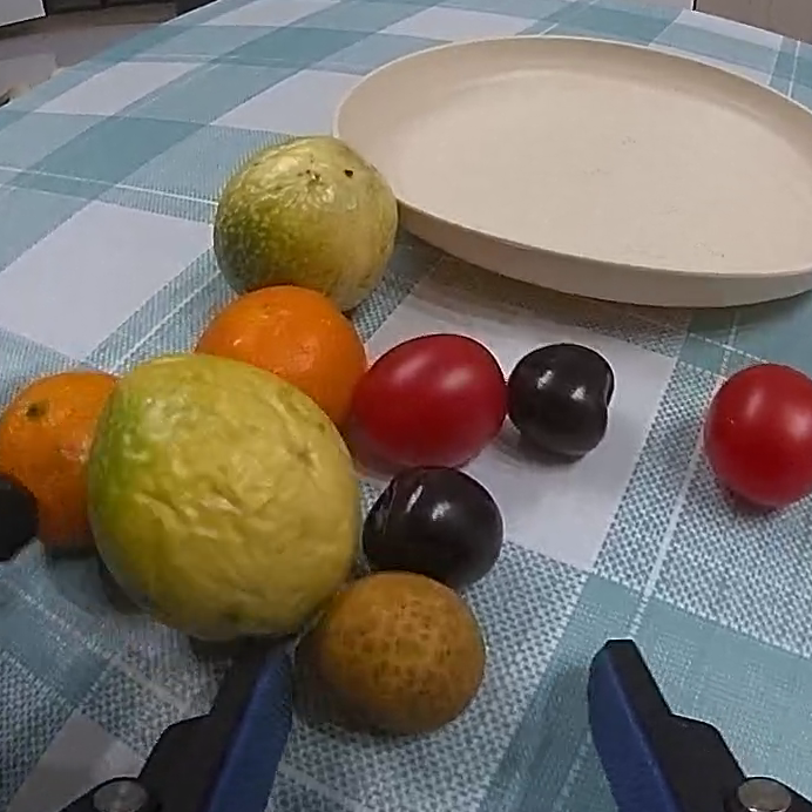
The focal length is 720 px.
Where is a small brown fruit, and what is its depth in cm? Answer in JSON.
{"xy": [393, 651], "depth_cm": 10.2}
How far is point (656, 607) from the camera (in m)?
0.132
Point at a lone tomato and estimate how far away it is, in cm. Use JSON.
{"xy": [771, 434], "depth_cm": 12.9}
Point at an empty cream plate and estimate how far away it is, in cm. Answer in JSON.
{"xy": [616, 164], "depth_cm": 23.4}
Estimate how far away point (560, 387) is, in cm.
14.4
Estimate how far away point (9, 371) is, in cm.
18.0
